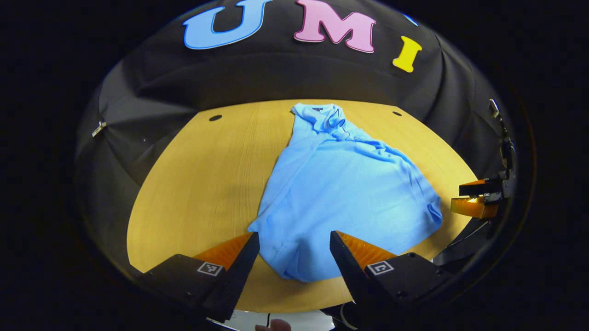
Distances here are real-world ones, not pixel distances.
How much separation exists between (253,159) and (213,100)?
1.494 ft

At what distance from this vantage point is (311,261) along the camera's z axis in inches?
5.95

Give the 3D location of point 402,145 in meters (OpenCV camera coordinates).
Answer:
(0.330, -0.077, 0.349)

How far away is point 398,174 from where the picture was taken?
25.2 cm

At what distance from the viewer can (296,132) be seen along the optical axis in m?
0.353

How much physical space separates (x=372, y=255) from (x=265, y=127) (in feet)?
1.372

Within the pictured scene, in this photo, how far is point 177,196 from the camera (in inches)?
8.76

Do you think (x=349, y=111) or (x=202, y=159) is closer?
(x=202, y=159)

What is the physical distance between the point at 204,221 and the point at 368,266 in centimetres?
23.3

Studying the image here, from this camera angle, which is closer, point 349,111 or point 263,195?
point 263,195

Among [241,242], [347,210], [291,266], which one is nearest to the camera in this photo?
[241,242]

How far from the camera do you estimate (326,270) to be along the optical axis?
5.50 inches

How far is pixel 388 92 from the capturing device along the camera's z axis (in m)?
0.565

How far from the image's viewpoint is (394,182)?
240mm

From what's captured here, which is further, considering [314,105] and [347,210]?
[314,105]

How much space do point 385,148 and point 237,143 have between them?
14.46 inches

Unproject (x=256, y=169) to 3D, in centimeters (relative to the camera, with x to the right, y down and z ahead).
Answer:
(-7.1, 0.4, 28.1)

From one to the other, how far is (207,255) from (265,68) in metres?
0.612

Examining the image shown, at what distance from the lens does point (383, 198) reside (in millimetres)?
217

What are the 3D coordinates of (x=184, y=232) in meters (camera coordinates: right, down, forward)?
(-0.180, 0.121, 0.172)

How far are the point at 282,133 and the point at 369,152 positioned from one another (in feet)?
0.748

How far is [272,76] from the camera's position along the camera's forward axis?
46.8cm

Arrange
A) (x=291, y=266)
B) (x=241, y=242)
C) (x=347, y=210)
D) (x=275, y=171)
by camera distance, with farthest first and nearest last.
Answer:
(x=275, y=171), (x=347, y=210), (x=291, y=266), (x=241, y=242)
